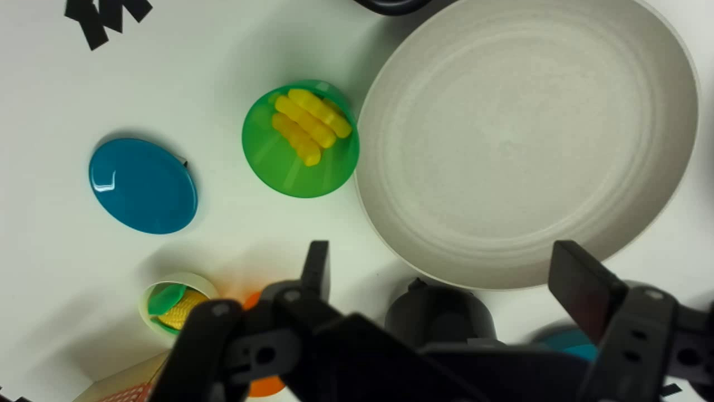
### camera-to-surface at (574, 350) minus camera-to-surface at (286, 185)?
~11.7 cm

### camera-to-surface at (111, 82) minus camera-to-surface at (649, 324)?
~24.1 cm

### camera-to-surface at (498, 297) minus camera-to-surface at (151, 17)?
~10.8 cm

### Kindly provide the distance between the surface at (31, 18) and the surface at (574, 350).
~55.7 cm

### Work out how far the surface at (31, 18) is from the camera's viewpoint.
~31.5 cm

